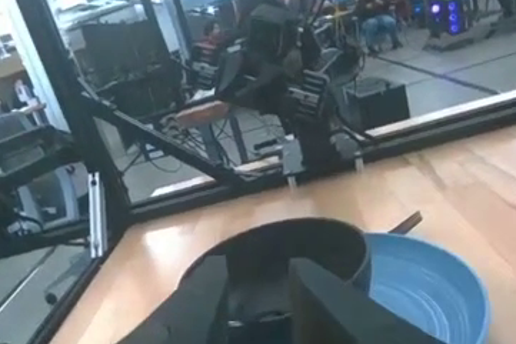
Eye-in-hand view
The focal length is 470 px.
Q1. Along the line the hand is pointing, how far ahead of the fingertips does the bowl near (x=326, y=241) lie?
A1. about 26.9 cm

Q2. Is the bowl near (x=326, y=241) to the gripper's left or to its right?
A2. right

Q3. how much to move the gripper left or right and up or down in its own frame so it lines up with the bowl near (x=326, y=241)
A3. 8.4 cm right, then 10.3 cm down

